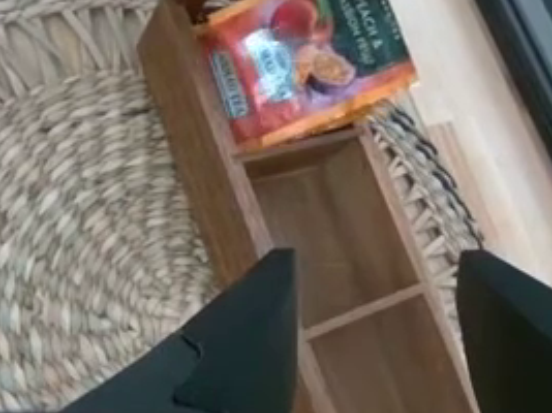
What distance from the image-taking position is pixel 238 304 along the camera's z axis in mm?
85

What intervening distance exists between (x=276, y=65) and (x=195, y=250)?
0.093 m

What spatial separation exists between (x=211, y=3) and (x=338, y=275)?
0.472ft

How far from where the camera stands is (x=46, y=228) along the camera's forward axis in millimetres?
293

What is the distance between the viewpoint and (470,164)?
0.414 meters

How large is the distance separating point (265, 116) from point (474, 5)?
0.246 metres

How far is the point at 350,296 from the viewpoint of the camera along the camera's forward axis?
332 mm

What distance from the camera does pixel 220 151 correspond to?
287 mm

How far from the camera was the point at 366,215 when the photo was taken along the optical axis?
322 mm

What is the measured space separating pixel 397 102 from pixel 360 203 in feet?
0.361

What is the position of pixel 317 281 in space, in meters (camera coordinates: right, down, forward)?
(0.020, 0.036, 0.328)

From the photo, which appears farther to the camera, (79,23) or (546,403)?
(79,23)

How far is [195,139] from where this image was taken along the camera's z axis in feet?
0.998

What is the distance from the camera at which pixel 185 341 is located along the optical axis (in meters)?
0.075

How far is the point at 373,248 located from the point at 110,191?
125 millimetres

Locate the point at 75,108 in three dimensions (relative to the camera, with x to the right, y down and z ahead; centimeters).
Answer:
(-9.3, -4.6, 31.5)

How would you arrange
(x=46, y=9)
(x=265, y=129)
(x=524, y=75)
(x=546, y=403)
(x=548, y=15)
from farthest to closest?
(x=548, y=15) > (x=524, y=75) > (x=46, y=9) > (x=265, y=129) > (x=546, y=403)

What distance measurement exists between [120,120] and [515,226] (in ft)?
0.810

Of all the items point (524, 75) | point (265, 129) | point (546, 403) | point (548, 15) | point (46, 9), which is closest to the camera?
point (546, 403)

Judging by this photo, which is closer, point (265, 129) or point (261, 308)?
point (261, 308)

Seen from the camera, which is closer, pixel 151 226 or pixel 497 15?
pixel 151 226

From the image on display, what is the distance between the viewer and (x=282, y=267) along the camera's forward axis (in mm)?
100

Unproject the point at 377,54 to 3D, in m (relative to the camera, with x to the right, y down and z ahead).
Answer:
(0.046, -0.069, 0.297)
